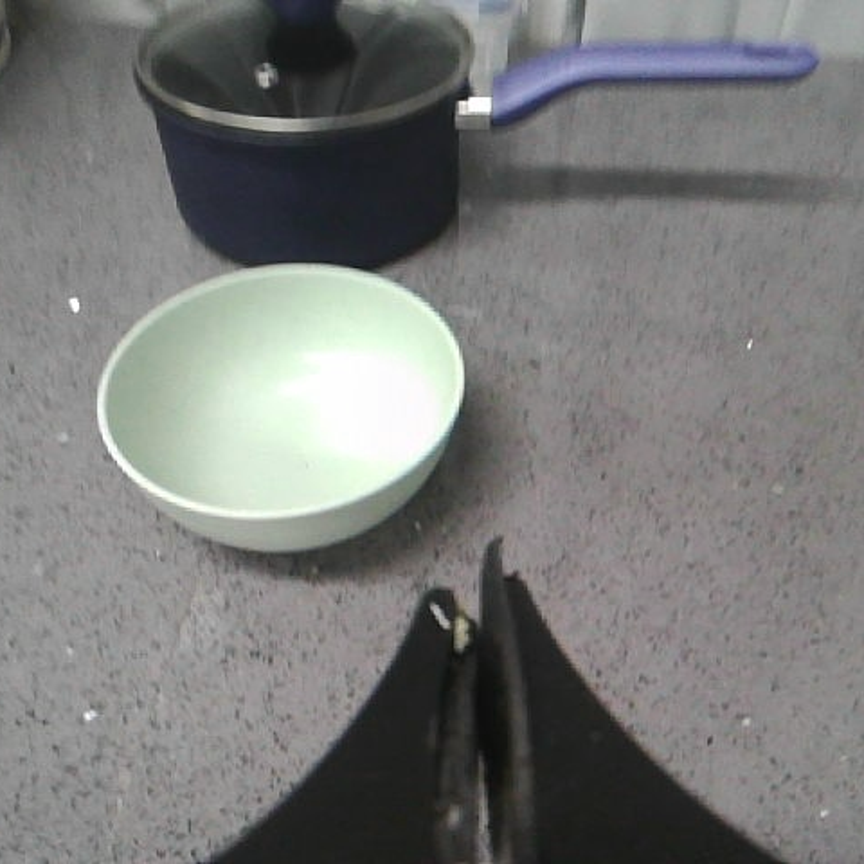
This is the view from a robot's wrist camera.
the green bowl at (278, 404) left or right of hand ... left
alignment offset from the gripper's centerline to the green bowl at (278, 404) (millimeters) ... left: 85, down: 64
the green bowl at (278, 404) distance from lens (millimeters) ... 392
